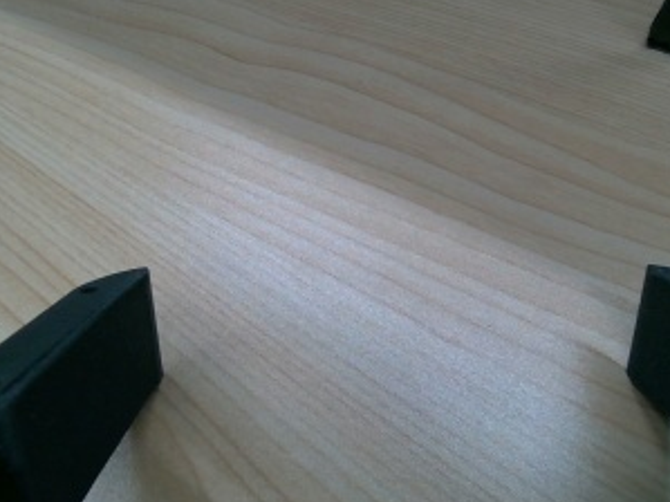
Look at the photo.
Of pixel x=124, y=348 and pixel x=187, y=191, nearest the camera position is pixel x=124, y=348.
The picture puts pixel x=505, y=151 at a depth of 18.6 cm.
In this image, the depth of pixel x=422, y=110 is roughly 20.2 cm.
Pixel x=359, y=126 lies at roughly 19.6 cm from the camera.
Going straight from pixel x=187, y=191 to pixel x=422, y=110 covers 10.0 cm.
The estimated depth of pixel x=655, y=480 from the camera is 11.3 cm.
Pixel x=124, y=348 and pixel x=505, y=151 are 15.3 cm apart.
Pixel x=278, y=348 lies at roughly 13.5 cm from the camera.
